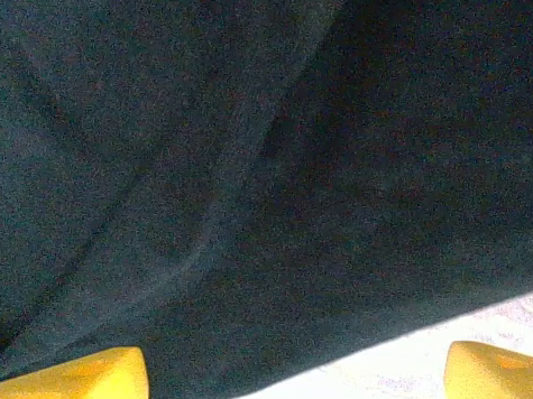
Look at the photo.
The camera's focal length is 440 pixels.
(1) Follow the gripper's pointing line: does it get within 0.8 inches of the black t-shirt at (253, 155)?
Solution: no
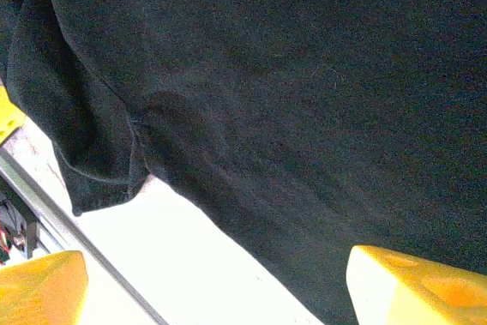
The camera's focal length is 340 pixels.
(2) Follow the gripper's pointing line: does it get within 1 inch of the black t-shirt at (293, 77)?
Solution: no
